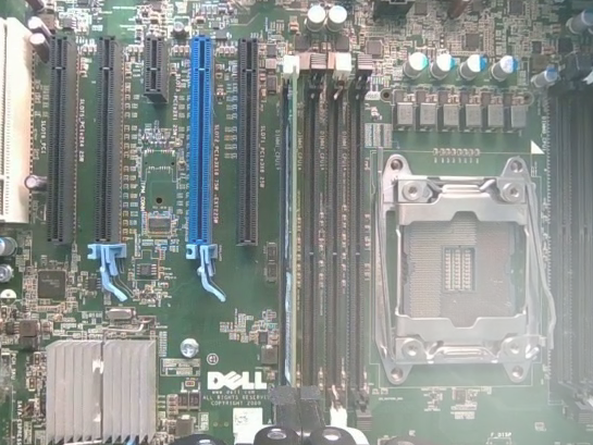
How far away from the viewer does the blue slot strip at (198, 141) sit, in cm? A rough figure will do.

19

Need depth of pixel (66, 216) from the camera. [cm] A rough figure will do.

18

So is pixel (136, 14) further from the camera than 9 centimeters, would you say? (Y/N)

Y

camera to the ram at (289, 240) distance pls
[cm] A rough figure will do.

19

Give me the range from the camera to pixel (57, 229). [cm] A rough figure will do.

18

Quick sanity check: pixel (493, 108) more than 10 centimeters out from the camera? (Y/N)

Y

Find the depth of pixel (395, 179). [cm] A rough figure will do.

20

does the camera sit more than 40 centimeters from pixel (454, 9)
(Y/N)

N

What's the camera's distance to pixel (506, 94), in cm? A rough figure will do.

21

